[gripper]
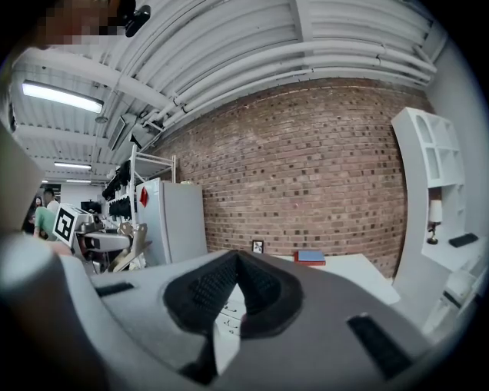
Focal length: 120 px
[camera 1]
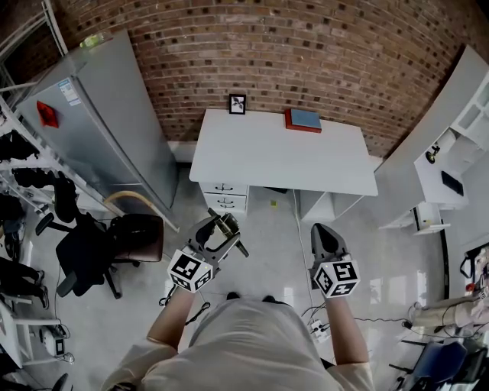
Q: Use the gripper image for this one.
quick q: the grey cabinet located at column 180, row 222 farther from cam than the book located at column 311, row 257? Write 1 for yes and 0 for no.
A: 1
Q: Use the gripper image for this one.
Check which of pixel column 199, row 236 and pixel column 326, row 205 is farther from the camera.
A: Pixel column 199, row 236
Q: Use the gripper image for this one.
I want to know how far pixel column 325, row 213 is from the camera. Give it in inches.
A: Approximately 34.4 inches
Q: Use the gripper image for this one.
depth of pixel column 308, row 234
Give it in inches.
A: Approximately 36.6 inches
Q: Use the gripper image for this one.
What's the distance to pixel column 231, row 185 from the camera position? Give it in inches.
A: Approximately 47.3 inches
